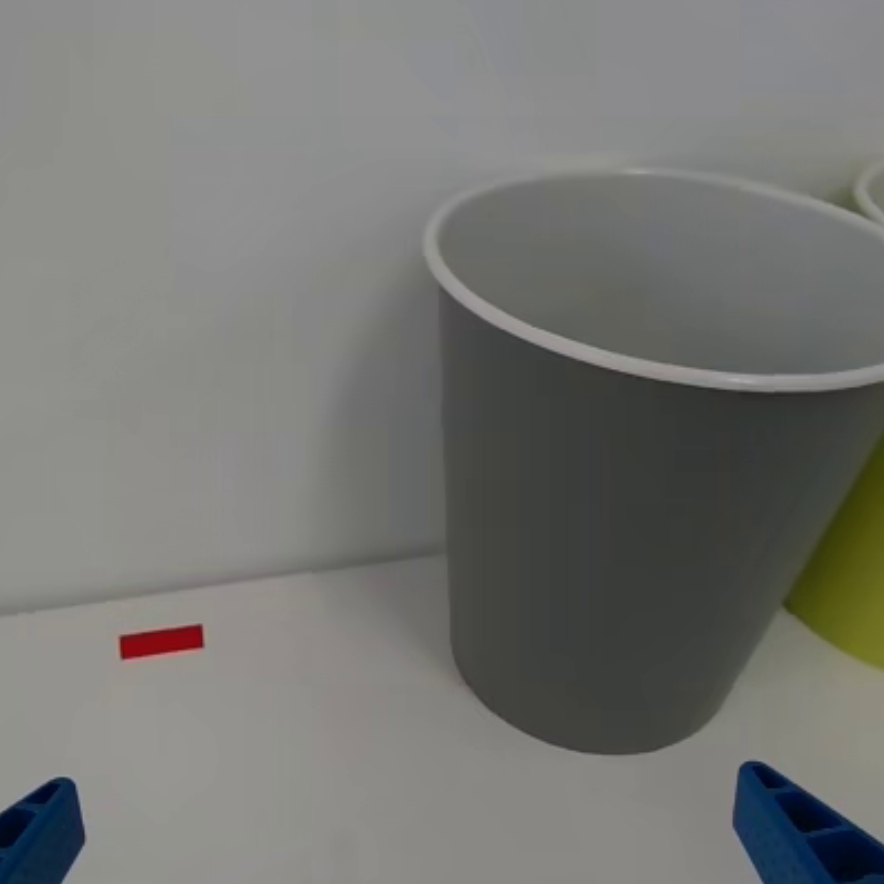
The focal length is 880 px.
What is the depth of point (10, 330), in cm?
41.1
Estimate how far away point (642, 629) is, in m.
0.381
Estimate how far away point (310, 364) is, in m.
0.465
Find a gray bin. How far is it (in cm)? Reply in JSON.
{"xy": [678, 475], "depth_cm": 31.7}
